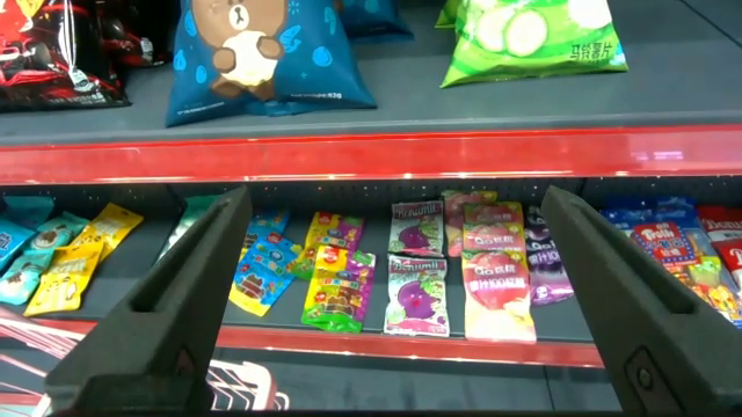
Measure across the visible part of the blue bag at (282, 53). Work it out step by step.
Real span ~ 16.6 cm
Opposite edges: (174, 63), (349, 47)
Apparent span = sqrt((349 - 174)**2 + (63 - 47)**2) = 176 px
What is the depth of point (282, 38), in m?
0.322
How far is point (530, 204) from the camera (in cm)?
78.0
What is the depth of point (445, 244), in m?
0.730
